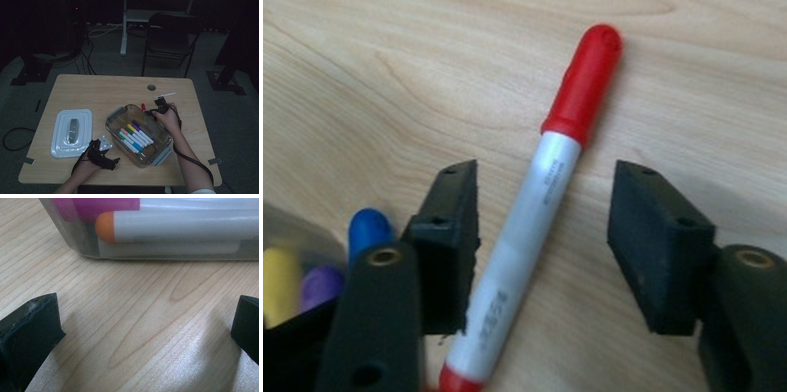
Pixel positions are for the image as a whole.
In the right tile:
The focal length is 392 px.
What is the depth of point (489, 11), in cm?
17.9
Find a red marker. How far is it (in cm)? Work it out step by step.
Pixel: (534, 199)
Edges: (515, 204), (552, 219)
Apparent size = √((552 − 515)² + (219 − 204)²) = 40 px
Physical size ≈ 1.4 cm
Distance from the camera = focal length × physical size / apparent size = 392 × 1.4 / 40 = 13.7 cm
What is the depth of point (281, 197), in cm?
18.4
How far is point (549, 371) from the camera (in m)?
0.12
